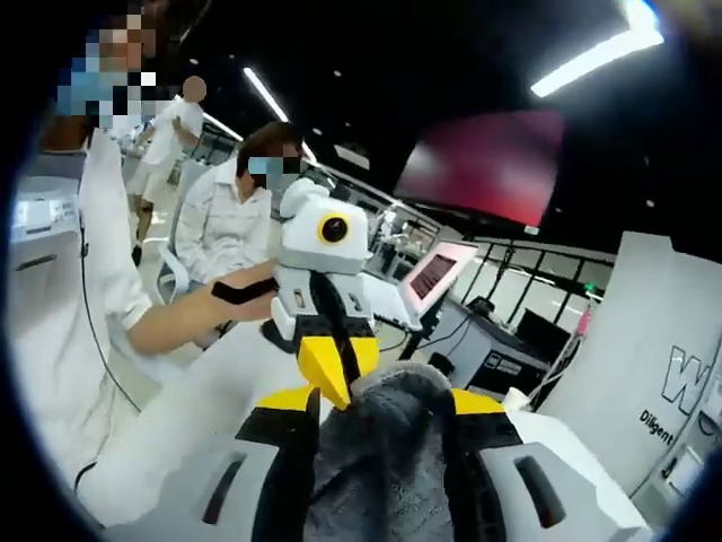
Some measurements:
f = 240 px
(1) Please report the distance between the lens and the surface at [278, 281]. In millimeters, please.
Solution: 185 millimeters
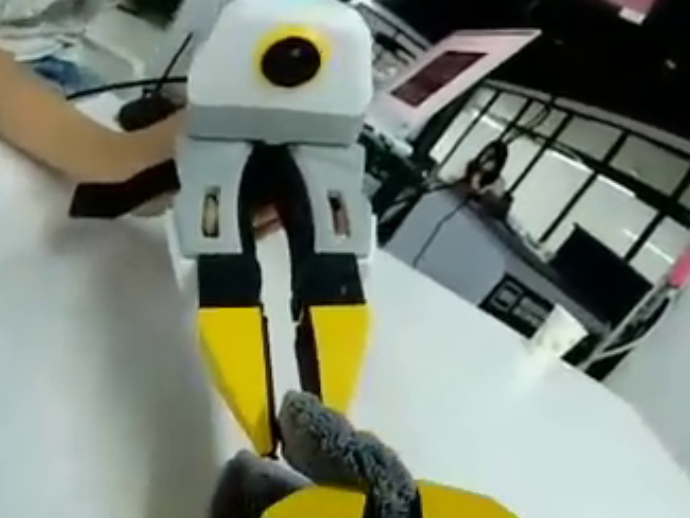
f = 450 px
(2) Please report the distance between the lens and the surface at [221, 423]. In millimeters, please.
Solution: 199 millimeters
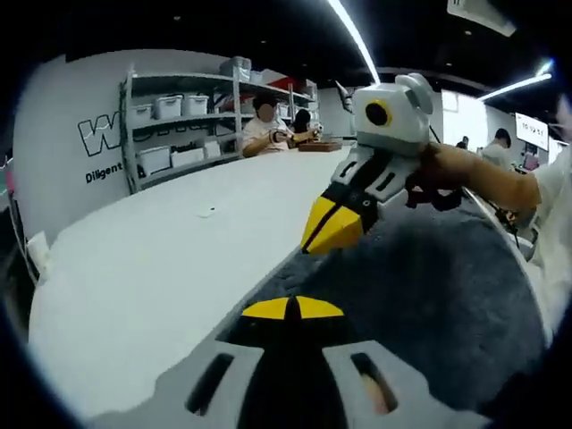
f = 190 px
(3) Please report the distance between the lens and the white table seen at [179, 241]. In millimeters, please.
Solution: 248 millimeters
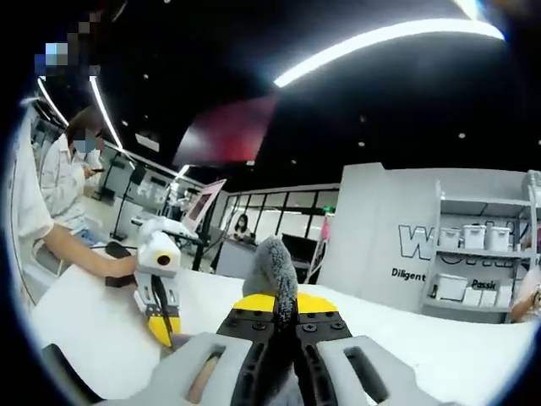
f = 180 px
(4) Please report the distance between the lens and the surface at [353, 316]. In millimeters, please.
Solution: 532 millimeters
